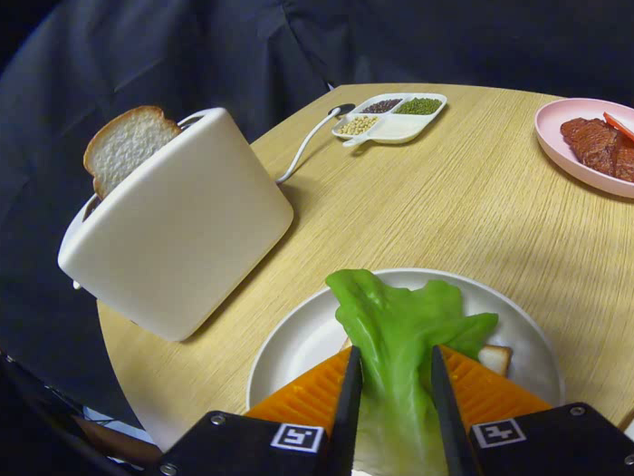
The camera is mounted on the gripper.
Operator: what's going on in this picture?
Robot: a gripper is holding a green lettuce leaf over a plate on a wooden table, with a white toaster, a divided dish and a pink plate of meat-like food nearby.
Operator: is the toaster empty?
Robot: no, there's bread in it
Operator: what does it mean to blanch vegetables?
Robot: boil them briefly, then chill in ice water
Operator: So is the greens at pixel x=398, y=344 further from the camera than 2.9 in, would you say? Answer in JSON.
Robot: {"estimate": true}
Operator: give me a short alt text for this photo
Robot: a gripper holds a lettuce leaf above a plate beside a white toaster.
